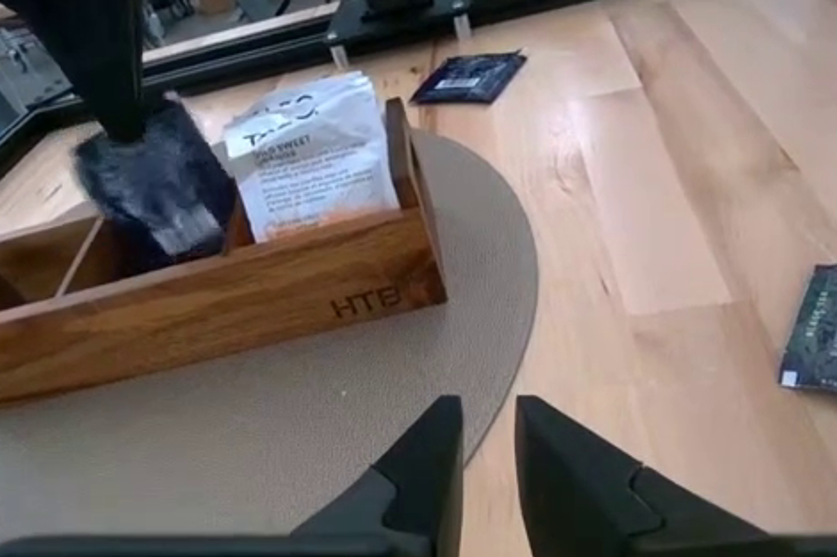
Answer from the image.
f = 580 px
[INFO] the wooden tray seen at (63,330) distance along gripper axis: 13 cm
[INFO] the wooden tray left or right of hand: Left
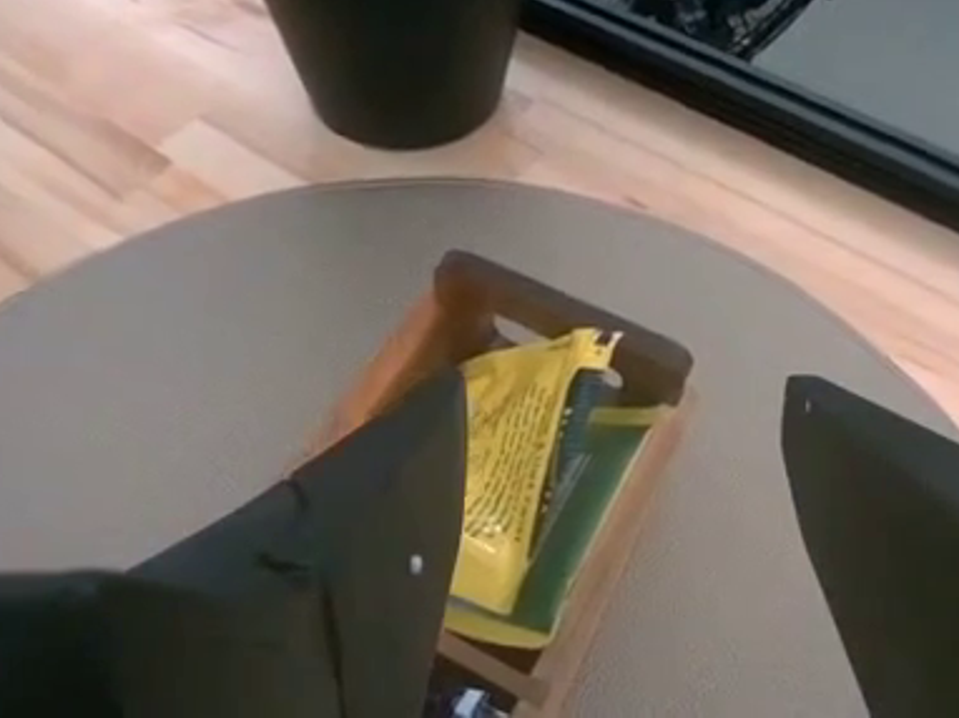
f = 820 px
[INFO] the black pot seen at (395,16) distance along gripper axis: 18 cm
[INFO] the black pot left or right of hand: Left
